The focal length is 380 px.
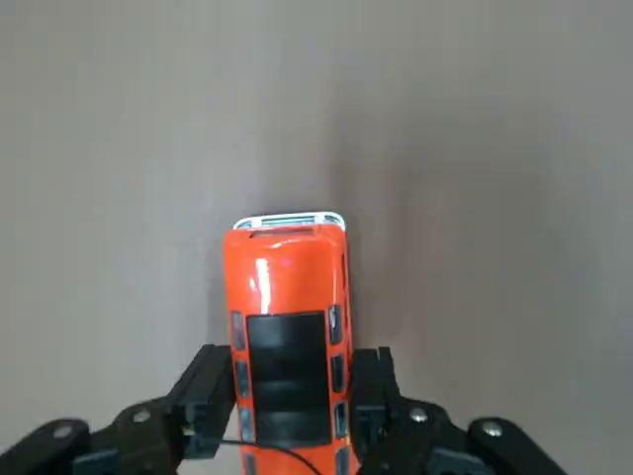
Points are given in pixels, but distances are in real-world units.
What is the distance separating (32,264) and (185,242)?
77mm

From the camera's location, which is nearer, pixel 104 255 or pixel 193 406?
pixel 193 406

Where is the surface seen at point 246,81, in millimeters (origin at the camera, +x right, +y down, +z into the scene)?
(-34, -74, 177)

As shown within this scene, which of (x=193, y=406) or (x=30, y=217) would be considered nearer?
(x=193, y=406)

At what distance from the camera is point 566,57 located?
0.175 meters

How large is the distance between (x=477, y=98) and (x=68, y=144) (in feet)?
0.637

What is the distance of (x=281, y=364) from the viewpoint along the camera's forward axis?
13.5cm

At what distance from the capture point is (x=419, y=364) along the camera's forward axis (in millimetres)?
189

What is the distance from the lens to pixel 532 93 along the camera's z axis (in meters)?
0.177

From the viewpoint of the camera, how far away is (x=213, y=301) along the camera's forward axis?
18.7cm

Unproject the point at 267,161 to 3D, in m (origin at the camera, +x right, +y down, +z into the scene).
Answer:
(-0.025, -0.038, 0.181)

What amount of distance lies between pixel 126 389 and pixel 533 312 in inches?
8.11

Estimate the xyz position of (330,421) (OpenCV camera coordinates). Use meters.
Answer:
(0.004, 0.064, 0.137)

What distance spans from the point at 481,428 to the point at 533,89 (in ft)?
0.511

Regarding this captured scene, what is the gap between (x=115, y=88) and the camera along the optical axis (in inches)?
7.02

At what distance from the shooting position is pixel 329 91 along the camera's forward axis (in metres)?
0.178

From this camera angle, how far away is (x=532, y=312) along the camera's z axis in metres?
0.186

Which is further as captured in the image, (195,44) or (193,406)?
(195,44)

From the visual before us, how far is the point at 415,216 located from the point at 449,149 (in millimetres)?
35

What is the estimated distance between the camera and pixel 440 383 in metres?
0.189

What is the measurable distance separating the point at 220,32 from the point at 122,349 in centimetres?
16.0
